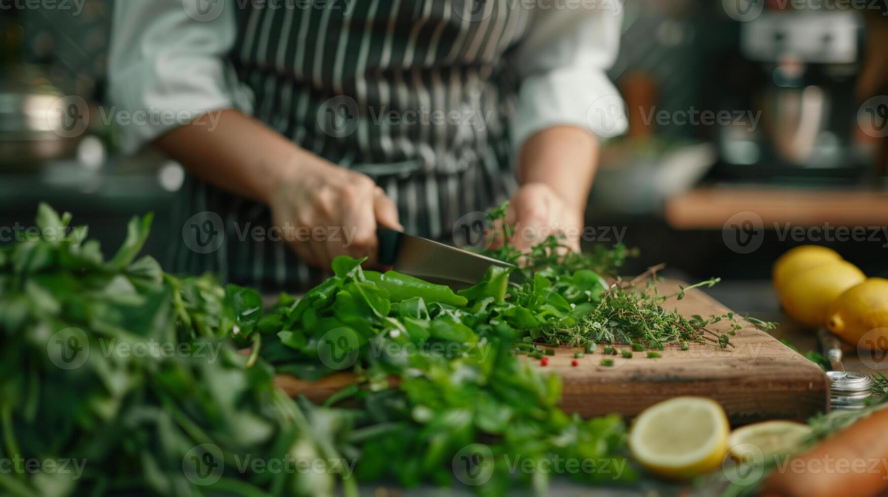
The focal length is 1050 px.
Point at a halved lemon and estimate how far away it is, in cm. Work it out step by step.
Pixel: (680, 436)
Edge pixels: (629, 446), (729, 429)
Size in pixels = √((729 − 629)² + (446 − 429)²) = 101 px
True size ≈ 6.1 cm
Depth = focal length × true size / size in pixels = 1050 × 6.1 / 101 = 63.4 cm
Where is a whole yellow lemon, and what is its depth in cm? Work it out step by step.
Pixel: (818, 290)
Edge pixels: (786, 312), (856, 266)
Size in pixels = √((856 − 786)² + (312 − 266)²) = 84 px
True size ≈ 7.0 cm
Depth = focal length × true size / size in pixels = 1050 × 7.0 / 84 = 87.5 cm
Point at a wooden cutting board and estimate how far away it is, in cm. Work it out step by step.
Pixel: (670, 375)
Edge pixels: (280, 383), (821, 375)
Size in pixels = √((821 − 280)² + (383 − 375)²) = 541 px
True size ≈ 36.5 cm
Depth = focal length × true size / size in pixels = 1050 × 36.5 / 541 = 70.8 cm
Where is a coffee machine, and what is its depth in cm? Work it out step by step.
Pixel: (794, 99)
Edge pixels: (780, 182), (810, 10)
Size in pixels = √((810 − 780)² + (182 − 10)²) = 175 px
True size ≈ 28.4 cm
Depth = focal length × true size / size in pixels = 1050 × 28.4 / 175 = 170.4 cm
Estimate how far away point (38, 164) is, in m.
1.640
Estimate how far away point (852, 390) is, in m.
0.722
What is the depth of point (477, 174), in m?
1.106
